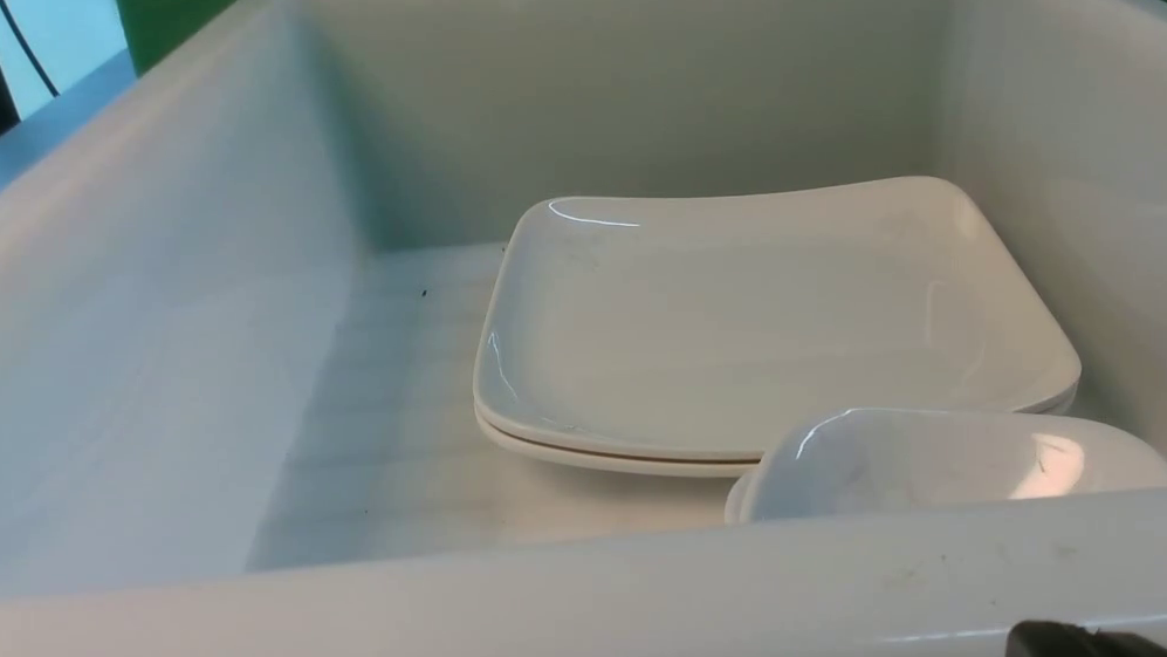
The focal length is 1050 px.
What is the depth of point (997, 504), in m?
0.160
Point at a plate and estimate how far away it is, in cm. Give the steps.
Position in the image: (704, 319)
Edges: (481, 341), (1044, 306)
Span in the image = √((1044 − 481)² + (341 − 306)²) = 564 px
True span ≈ 23.8 cm
Depth = focal length × true span / span in the image = 1050 × 23.8 / 564 = 44.3 cm
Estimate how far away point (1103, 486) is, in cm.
31.8
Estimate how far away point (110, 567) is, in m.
0.286
